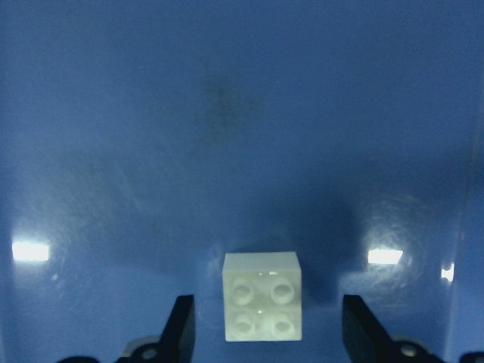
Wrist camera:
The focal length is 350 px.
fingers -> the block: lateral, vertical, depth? left by 0.5cm, up by 1.6cm, back by 0.9cm
